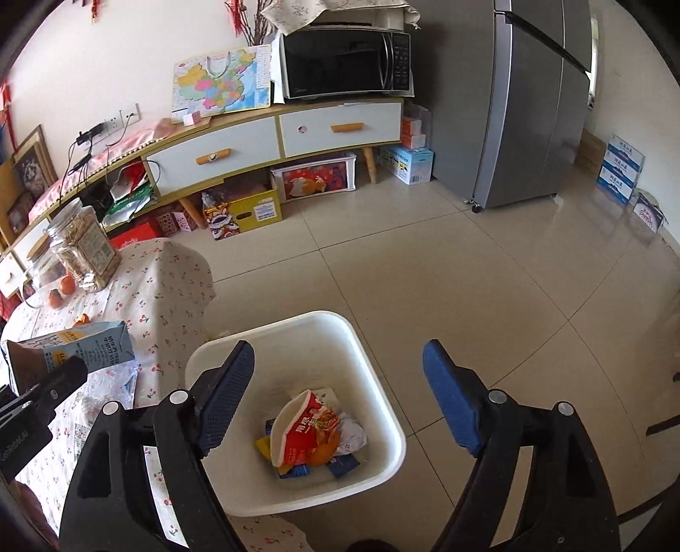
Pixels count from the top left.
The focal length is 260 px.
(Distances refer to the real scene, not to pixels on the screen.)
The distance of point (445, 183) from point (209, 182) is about 37.9 inches.
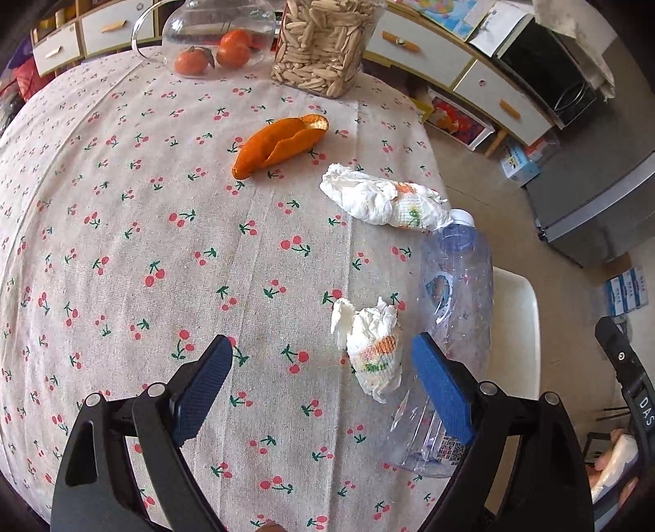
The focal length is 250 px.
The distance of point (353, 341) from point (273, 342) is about 1.8 inches.
